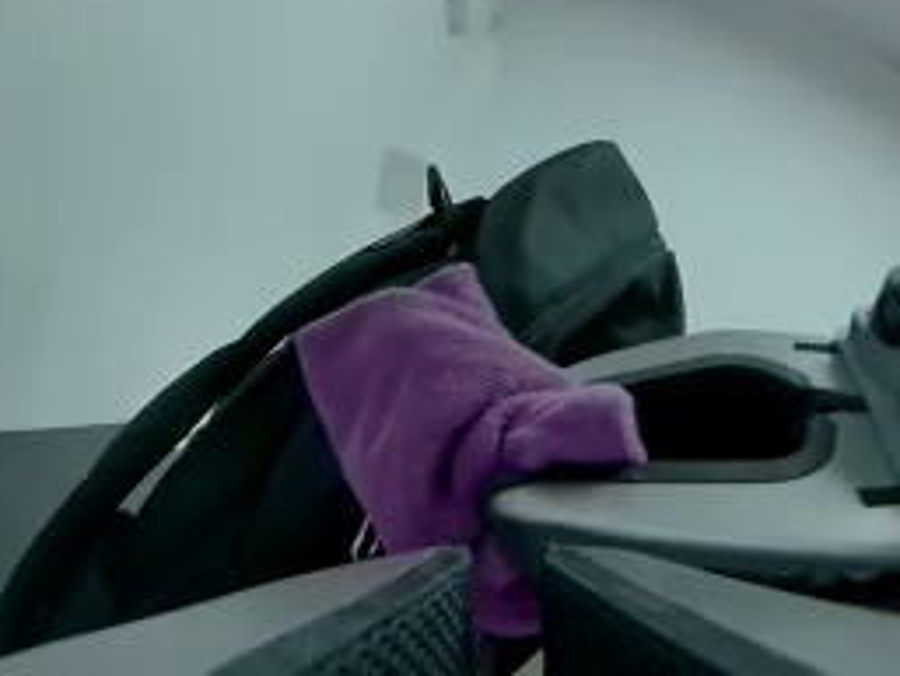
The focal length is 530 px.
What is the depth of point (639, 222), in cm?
26.3
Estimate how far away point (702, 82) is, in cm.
193.2
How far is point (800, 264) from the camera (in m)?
1.836
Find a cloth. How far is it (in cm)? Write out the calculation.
Pixel: (421, 401)
Opposite edges: (375, 535), (526, 350)
Apparent size = sqrt((526 - 375)**2 + (535 - 350)**2) = 239 px
Physical size ~ 6.5 cm
Distance from the camera = focal length * physical size / apparent size = 530 * 6.5 / 239 = 14.4 cm
